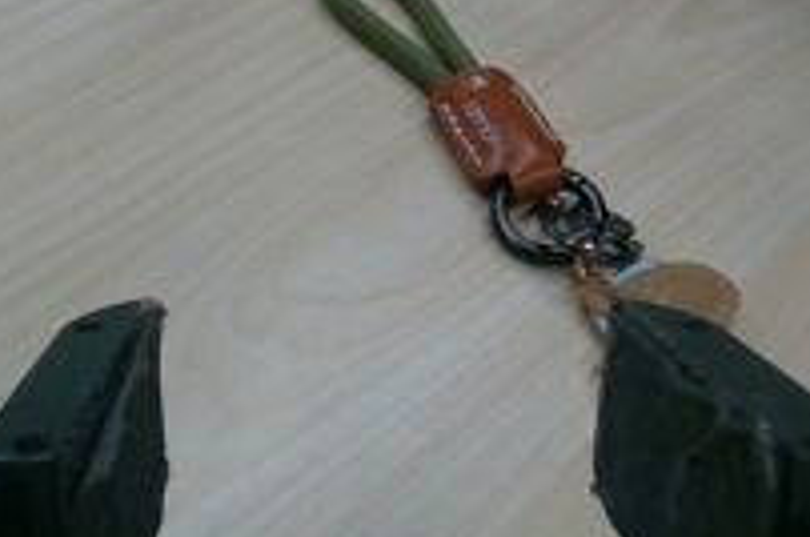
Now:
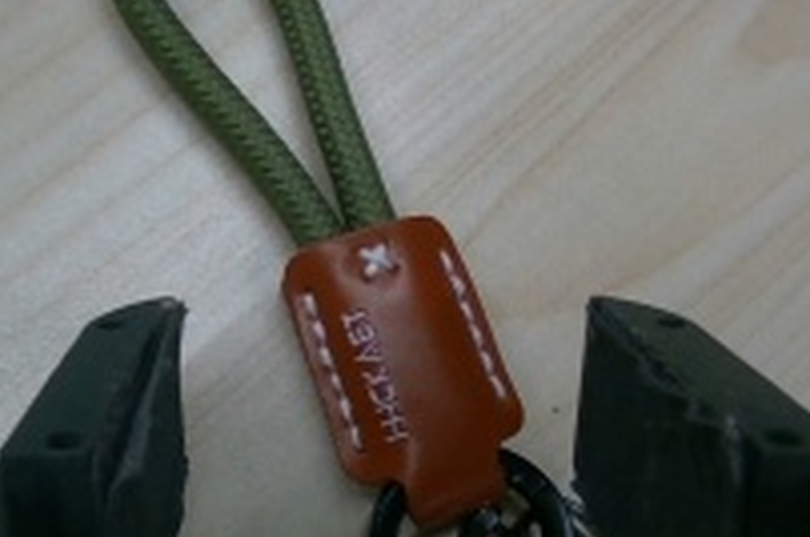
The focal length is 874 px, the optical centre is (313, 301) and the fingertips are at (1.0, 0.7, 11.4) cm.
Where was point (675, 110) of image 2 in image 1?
[633, 54]
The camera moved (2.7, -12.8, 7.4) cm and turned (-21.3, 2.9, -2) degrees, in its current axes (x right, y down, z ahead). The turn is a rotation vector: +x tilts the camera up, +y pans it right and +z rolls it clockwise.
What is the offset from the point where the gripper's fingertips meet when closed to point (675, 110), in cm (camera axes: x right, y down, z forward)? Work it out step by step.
Same point in image 1: (633, 54)
Lens distortion: small
With the camera's turn undone = (633, 54) rotated by (21.3, -2.9, 2) degrees = (658, -335)
Shift in y = -335 - 110 = -445 px
Pixels from centre = -335 - 301 = -636 px
Depth = (focal length · move down - pixels from centre · move ahead) / shift = (874 · (-12.8) - (-636) · 7.4) / (-445) = (-11187.2 - (-4706.4)) / (-445) = -6480.8 / (-445) = 14.6 cm
Right of the camera = (x - centre x) · depth / focal length = (675 - 313) · 14.6 / 874 = 6.0 cm
Down from the camera = (y - centre y) · depth / focal length = (110 - 301) · 14.6 / 874 = -3.2 cm
Offset = (right, down, depth) - fingertips = (6.0, -3.2, 14.6) - (1.0, 0.7, 11.4) = (5.0, -3.9, 3.2) cm
Would the fingertips close on that exact spot? no
